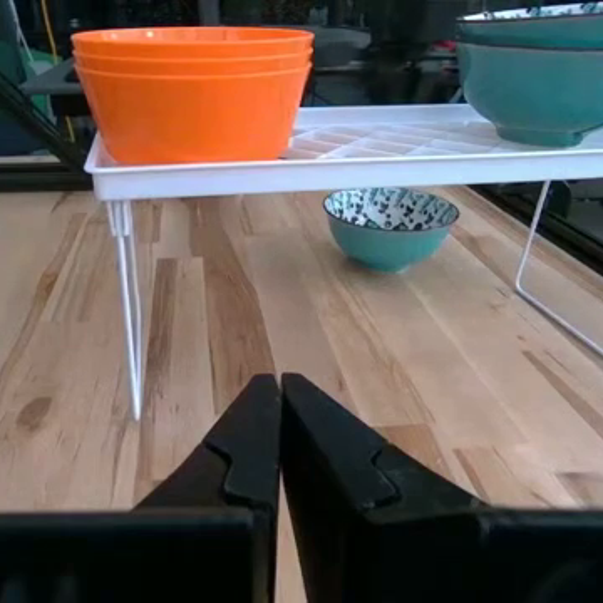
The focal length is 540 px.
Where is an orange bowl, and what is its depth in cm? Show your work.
Location: (171, 118)
Opposite edges: (92, 114), (295, 114)
Apparent span = 295 - 92 = 203 px
Actual span ~ 10.4 cm
Depth = focal length * actual span / apparent span = 540 * 10.4 / 203 = 27.7 cm
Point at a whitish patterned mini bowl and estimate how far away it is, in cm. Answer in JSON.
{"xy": [401, 215], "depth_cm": 51.6}
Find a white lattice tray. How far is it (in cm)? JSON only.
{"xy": [458, 156], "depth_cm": 27.5}
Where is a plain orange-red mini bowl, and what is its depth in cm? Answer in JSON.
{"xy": [285, 61], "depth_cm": 25.9}
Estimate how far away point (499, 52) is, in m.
0.28
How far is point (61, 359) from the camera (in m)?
0.38
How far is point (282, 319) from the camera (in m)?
0.43
